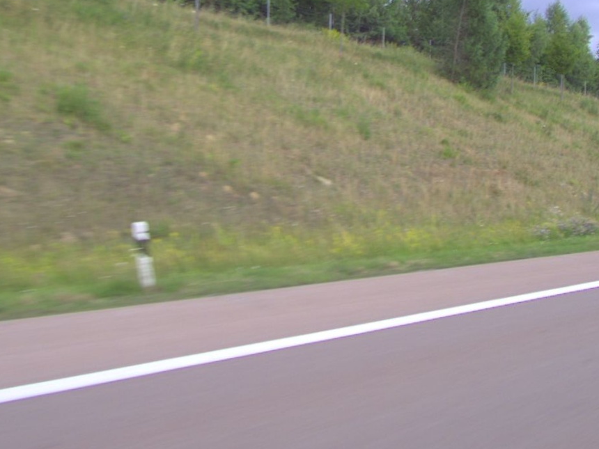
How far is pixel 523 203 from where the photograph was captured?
25.9m

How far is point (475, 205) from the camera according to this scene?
78.4ft

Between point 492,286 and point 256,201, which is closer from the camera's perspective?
point 492,286

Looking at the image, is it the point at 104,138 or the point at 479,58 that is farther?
the point at 479,58

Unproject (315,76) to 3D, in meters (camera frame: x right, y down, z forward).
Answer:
(0.69, -6.43, 31.01)

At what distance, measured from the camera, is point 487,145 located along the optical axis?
32347 millimetres

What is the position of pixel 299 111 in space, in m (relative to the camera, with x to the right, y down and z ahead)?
(0.00, -3.99, 25.26)

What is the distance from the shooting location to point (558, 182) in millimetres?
30901

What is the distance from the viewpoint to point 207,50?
89.9 ft

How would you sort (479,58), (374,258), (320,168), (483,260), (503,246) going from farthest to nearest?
(479,58), (320,168), (503,246), (483,260), (374,258)

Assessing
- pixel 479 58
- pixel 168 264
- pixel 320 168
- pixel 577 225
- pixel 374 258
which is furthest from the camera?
pixel 479 58

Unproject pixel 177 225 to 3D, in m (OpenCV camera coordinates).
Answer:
(-2.68, 0.03, 15.02)

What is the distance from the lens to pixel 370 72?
3566cm

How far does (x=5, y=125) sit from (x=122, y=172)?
3.06m

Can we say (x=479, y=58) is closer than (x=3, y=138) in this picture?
No

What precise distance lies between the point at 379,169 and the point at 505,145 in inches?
502

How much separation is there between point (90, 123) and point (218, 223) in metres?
4.86

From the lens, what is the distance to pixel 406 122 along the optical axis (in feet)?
99.0

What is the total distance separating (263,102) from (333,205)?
24.7 feet

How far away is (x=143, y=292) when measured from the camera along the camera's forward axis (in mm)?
9525

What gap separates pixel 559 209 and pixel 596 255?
11782 mm

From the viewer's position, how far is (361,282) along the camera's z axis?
11010mm

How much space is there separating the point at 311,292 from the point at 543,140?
3140 cm
